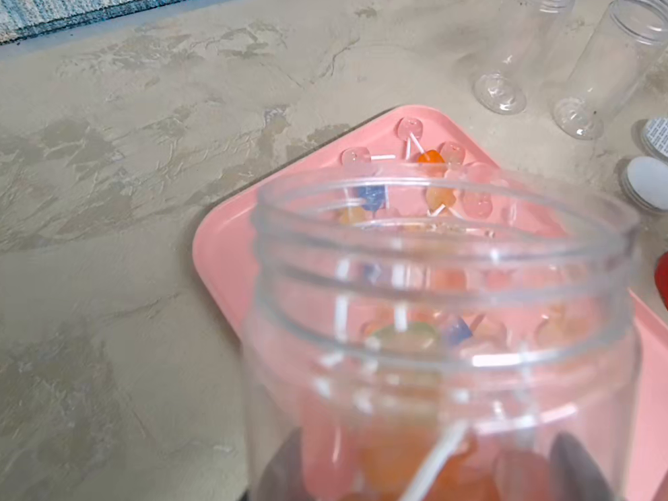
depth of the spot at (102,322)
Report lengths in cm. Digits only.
30.2

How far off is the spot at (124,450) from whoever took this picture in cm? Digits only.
27.1

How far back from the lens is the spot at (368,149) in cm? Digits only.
36.2

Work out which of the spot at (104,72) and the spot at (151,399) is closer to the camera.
spot at (151,399)

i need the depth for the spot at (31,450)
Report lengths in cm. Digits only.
27.3

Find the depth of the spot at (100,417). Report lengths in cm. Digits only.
27.8

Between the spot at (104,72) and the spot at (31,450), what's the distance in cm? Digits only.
25.7

